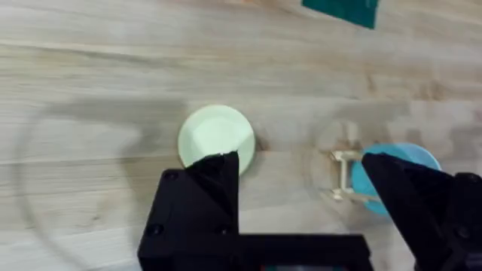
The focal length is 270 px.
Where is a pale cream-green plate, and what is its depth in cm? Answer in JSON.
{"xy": [216, 135], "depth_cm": 40.5}
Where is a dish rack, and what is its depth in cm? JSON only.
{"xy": [343, 177], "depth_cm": 48.4}
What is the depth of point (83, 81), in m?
0.34
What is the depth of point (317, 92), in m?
0.47
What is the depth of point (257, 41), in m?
0.43
